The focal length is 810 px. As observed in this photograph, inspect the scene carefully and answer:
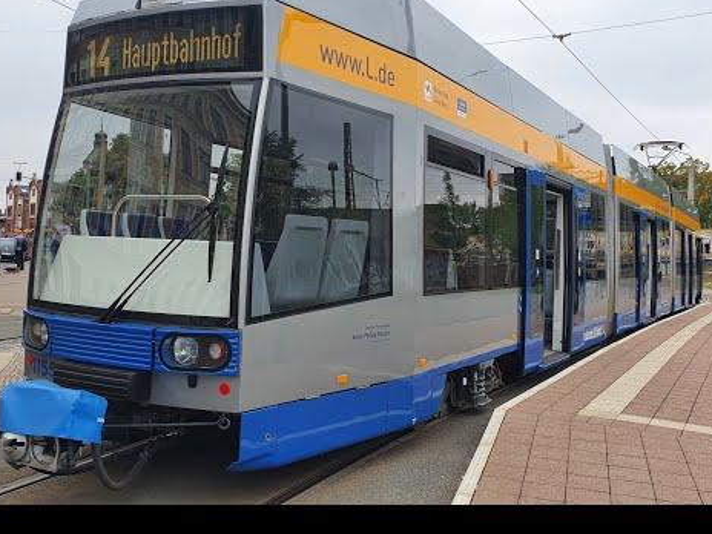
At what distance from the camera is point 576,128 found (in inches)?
410

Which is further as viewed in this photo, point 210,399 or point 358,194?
point 358,194

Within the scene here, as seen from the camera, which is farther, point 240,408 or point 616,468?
point 616,468

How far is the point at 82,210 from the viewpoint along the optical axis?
16.4 ft

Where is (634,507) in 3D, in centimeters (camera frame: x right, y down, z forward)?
(154, 133, 461)

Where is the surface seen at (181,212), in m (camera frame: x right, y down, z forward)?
(-1.01, -0.31, 4.64)

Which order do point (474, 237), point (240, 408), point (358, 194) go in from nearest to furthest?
1. point (240, 408)
2. point (358, 194)
3. point (474, 237)

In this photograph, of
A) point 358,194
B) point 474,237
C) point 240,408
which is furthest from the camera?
point 474,237

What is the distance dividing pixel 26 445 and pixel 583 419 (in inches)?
161

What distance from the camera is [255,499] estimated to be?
483 centimetres

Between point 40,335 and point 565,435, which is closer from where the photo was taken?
point 40,335

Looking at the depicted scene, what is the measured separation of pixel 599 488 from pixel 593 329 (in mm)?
6570

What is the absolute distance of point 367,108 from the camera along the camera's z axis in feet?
17.3

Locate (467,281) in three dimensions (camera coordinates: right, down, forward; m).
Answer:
(0.89, 0.11, 6.53)

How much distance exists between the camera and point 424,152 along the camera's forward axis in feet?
19.0

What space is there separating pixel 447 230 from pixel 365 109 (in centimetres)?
134

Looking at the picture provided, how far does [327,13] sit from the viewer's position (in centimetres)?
507

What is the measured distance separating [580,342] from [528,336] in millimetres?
2668

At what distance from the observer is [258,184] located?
4498 millimetres

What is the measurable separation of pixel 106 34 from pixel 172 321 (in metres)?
1.92

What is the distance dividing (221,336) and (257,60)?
5.18ft

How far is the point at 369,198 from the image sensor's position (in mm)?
5245

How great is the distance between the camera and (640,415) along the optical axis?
22.2 feet
